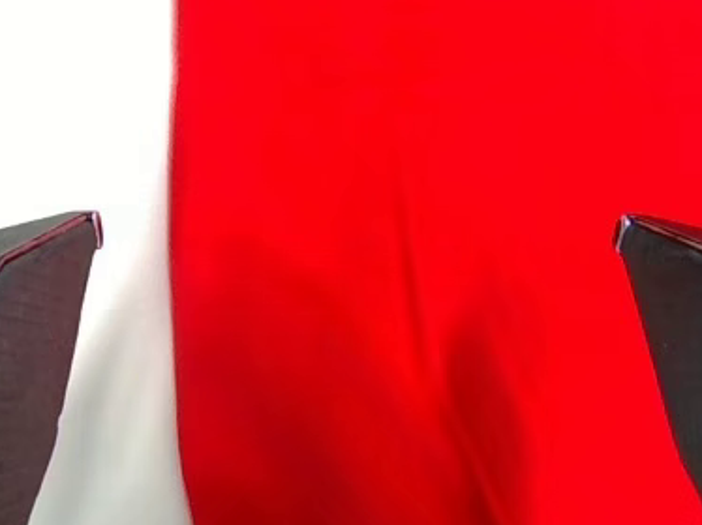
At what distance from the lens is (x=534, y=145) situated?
0.603 ft

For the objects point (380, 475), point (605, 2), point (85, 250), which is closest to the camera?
point (85, 250)

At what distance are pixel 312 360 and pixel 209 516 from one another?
0.126 feet

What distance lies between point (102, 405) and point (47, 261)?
0.307ft

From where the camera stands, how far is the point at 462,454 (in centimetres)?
15.2

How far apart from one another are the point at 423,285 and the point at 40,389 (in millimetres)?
101

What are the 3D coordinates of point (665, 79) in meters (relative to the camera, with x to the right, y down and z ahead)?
(0.080, -0.047, 0.187)

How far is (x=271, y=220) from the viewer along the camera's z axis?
0.584ft

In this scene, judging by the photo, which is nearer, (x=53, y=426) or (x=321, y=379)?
(x=53, y=426)

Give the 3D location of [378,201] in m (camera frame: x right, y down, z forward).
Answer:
(0.006, -0.015, 0.180)

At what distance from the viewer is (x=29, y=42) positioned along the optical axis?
210mm

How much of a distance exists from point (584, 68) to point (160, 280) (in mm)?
122

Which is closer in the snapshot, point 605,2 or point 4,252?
point 4,252

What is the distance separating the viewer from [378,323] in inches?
6.57

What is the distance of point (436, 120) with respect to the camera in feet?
0.620

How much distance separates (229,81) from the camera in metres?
0.198

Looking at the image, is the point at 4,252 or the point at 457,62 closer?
the point at 4,252

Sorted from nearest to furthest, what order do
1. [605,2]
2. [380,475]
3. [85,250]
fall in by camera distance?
[85,250], [380,475], [605,2]

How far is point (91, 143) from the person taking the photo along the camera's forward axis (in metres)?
0.196

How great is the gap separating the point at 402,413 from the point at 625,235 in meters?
0.070

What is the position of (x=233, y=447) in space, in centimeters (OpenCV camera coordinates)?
(-2.5, 3.9, 16.1)

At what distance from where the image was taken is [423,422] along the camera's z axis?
156mm

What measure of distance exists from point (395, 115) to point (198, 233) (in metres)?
0.059
